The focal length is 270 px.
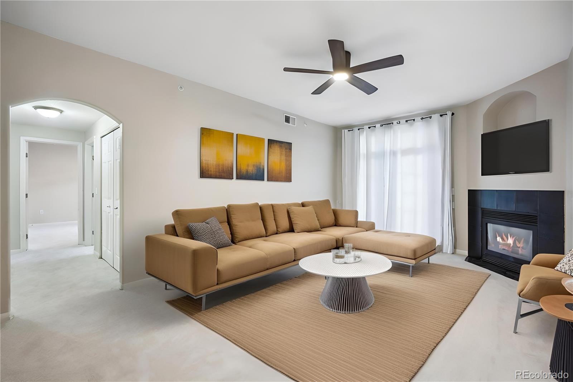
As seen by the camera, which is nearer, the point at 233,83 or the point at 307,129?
the point at 233,83

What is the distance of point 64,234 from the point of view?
687 cm

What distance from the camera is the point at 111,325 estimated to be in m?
2.31

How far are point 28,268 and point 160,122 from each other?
298 cm

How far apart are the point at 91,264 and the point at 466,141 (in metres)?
6.58

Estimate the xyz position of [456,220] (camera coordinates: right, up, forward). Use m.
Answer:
(3.13, -0.55, 4.98)

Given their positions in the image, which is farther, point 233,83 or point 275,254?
point 233,83

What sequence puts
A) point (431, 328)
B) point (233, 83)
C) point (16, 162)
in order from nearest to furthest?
1. point (431, 328)
2. point (233, 83)
3. point (16, 162)

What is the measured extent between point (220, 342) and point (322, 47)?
2.93m

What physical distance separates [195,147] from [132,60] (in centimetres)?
124

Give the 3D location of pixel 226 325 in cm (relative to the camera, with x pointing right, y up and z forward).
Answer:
(-51, -114, 230)

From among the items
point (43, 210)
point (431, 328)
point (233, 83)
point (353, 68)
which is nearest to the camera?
point (431, 328)

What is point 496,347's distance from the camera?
1991 mm

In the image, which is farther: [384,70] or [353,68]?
[384,70]

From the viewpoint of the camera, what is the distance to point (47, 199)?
8516mm

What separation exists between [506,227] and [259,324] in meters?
4.10

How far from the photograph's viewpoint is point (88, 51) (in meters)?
2.91

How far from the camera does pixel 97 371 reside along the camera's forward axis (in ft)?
5.66

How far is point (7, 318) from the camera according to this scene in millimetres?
2393

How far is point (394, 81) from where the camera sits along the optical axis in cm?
376

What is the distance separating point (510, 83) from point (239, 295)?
185 inches

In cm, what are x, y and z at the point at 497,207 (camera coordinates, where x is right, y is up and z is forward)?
(327, -25, 421)

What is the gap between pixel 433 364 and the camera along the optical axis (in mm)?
1811
